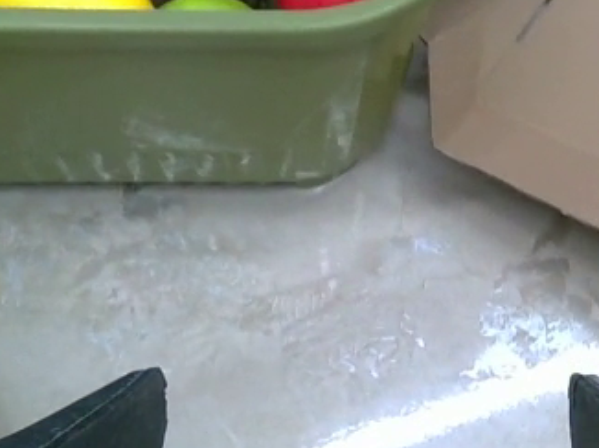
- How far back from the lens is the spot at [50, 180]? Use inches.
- It's 15.6 in away.
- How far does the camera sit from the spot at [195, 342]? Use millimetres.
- Looks like 382 mm.
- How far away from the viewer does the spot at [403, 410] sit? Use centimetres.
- Roughly 36.4 cm from the viewpoint.
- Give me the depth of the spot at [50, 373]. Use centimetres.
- It's 37.7 cm away.
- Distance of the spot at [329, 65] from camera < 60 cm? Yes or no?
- Yes
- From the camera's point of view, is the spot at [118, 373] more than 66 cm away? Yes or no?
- No
